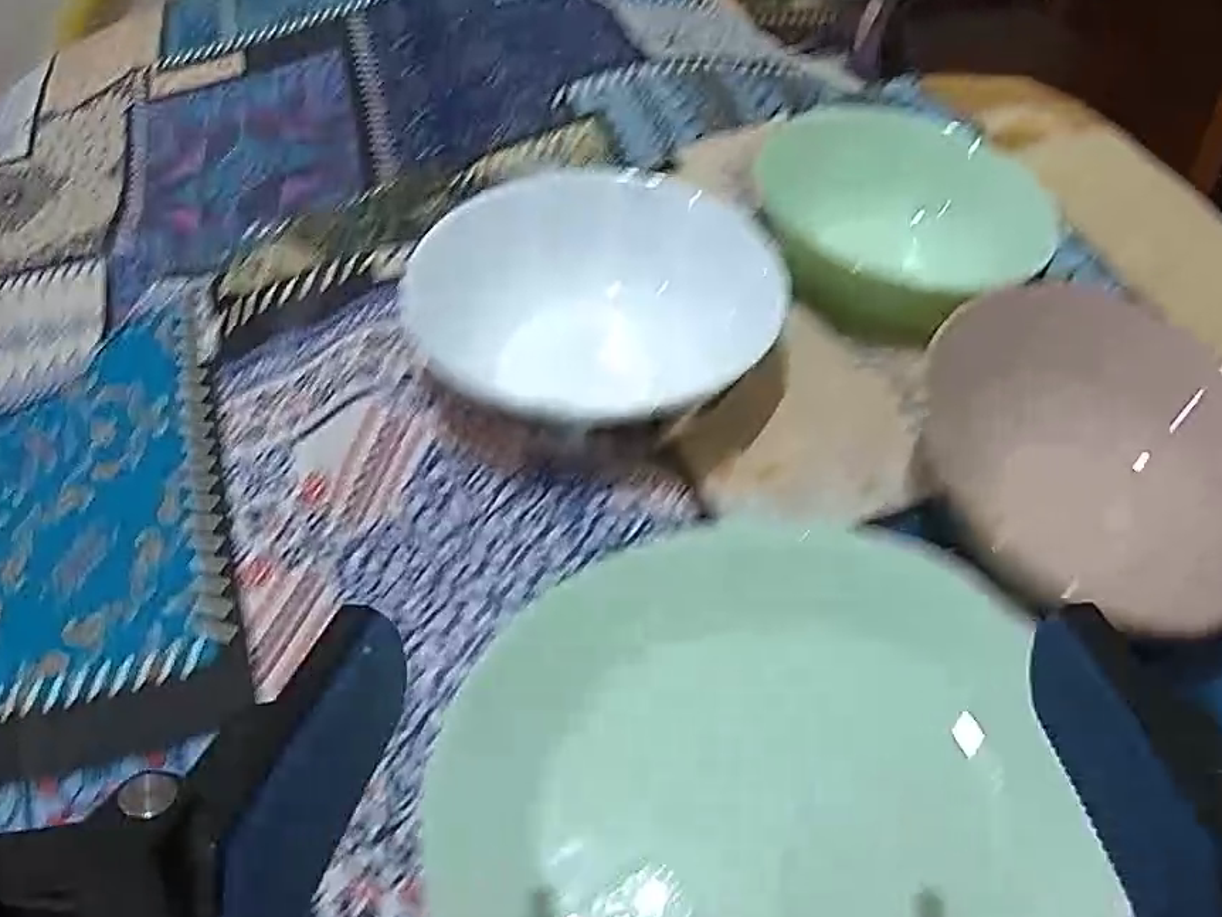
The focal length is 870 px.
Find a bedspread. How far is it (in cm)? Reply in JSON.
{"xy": [68, 486], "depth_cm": 29.1}
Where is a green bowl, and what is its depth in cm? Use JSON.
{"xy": [905, 217], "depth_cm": 44.4}
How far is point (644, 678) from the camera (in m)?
0.246
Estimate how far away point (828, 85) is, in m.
0.619
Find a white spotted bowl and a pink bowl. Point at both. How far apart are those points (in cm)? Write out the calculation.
White spotted bowl: pixel (600, 316), depth ≈ 37.2 cm
Pink bowl: pixel (1110, 465), depth ≈ 33.2 cm
Gap in the image plane ≈ 22.1 cm
Depth gap = 37.2 − 33.2 = 4.0 cm
Distance = √(gap in the image plane² + depth gap²) = √(22.1² + 4.0²) = 22.5 cm
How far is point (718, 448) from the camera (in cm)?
32.0
